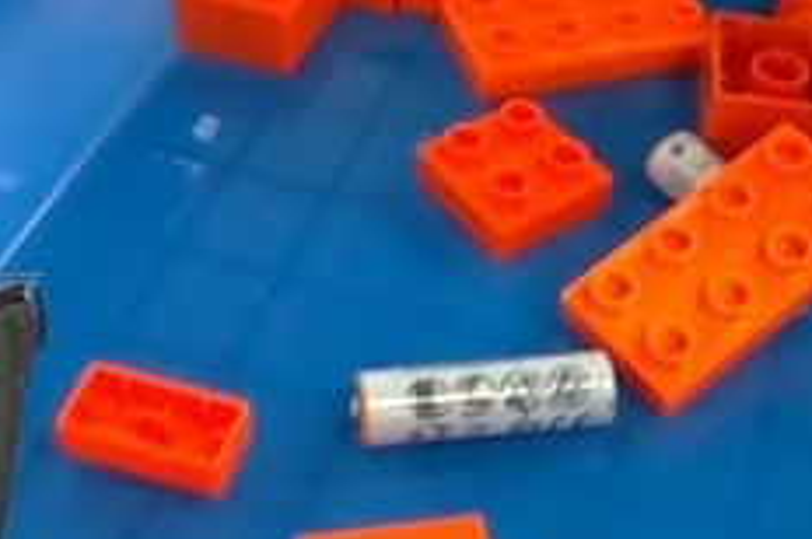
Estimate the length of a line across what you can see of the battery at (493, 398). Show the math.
True size ≈ 4.6 cm
Endpoints: (355, 411), (613, 387)
Size in pixels = √((613 - 355)² + (411 - 387)²) = 259 px
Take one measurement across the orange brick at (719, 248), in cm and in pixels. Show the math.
True size ≈ 3.0 cm
Endpoints: (684, 204), (780, 324)
Size in pixels = √((780 - 684)² + (324 - 204)²) = 154 px
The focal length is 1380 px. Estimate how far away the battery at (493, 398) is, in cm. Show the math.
Distance from the camera = focal length · true size / size in pixels = 1380 · 4.6 / 259 = 24.5 cm
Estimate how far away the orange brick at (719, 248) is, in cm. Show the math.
Distance from the camera = focal length · true size / size in pixels = 1380 · 3.0 / 154 = 26.9 cm
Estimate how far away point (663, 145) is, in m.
0.288
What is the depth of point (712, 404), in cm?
25.4
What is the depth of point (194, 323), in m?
0.264
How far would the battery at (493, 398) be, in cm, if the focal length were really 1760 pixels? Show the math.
Distance from the camera = focal length · true size / size in pixels = 1760 · 4.6 / 259 = 31.3 cm
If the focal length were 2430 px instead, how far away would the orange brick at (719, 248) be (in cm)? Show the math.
Distance from the camera = focal length · true size / size in pixels = 2430 · 3.0 / 154 = 47.3 cm
